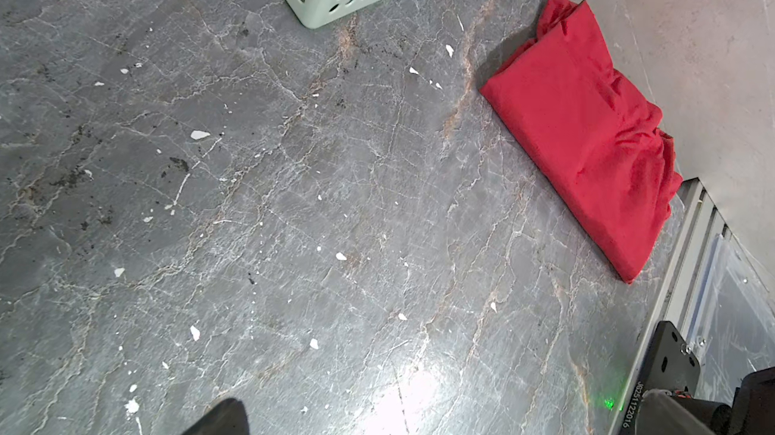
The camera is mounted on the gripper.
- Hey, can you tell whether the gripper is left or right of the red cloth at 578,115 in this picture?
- left
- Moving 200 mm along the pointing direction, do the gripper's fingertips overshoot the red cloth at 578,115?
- no
